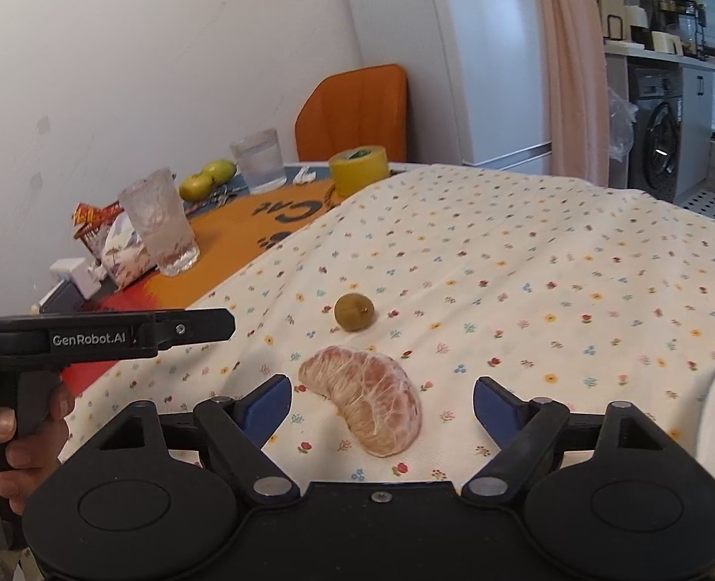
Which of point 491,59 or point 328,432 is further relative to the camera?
point 491,59

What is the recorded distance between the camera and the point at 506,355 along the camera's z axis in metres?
0.208

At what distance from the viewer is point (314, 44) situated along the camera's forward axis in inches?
41.31

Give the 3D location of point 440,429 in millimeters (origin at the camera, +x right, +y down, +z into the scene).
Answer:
(43, 73, 180)

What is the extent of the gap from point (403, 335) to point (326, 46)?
3.964ft

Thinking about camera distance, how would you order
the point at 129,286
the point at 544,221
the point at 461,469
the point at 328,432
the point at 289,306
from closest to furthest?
the point at 461,469
the point at 328,432
the point at 289,306
the point at 544,221
the point at 129,286

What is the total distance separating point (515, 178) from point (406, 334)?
0.948ft

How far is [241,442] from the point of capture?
71 mm

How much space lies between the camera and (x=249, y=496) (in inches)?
2.09

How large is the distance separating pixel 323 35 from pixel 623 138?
114.2 centimetres

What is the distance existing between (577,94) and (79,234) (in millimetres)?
1278

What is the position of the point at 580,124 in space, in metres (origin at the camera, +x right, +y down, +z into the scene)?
(0.663, -0.507, 0.871)

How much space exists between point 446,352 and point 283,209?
362 mm

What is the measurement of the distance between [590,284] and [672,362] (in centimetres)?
9.2

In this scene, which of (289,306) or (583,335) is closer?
(583,335)

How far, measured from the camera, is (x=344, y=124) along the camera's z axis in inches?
42.92

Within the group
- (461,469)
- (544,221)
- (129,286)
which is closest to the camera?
(461,469)

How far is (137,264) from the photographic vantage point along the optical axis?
1.452 ft

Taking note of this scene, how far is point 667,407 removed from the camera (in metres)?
0.140

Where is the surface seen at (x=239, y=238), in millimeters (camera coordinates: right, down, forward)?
(-157, -69, 467)

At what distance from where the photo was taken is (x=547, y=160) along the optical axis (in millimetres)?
975

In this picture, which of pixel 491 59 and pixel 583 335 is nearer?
pixel 583 335

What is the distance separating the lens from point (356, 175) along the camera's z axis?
1.510 feet
